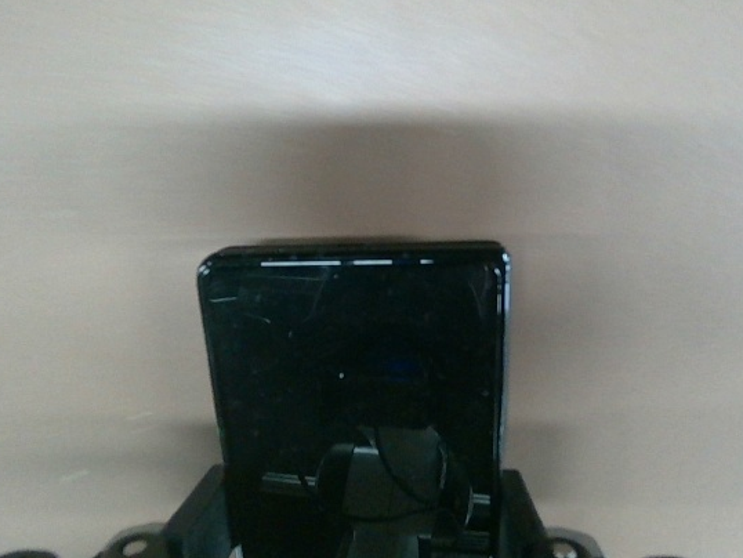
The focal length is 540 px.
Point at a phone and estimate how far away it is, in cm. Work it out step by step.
Location: (356, 354)
Edge pixels: (220, 433), (502, 433)
Size in the image = 502 - 220 = 282 px
Real size ≈ 6.8 cm
Depth = focal length · real size / size in the image = 540 · 6.8 / 282 = 13.0 cm
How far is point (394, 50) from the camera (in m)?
0.135
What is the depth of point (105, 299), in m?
0.153
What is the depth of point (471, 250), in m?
0.116
